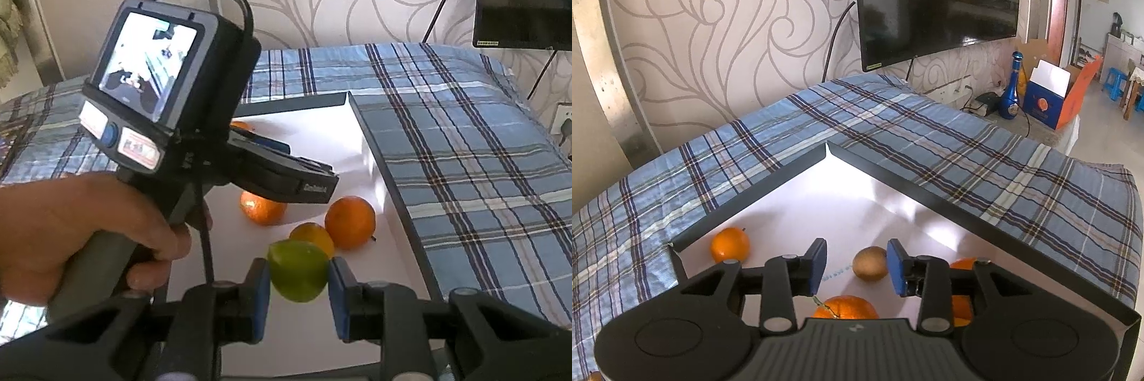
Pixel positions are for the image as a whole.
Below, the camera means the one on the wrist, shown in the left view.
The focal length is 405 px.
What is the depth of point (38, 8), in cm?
62.0
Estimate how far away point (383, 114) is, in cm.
47.1
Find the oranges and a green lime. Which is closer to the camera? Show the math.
Oranges: at (349, 223), depth ≈ 29.3 cm
Green lime: at (298, 278), depth ≈ 13.9 cm
Depths: 13.9 < 29.3
Closer to the camera: green lime
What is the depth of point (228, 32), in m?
0.17
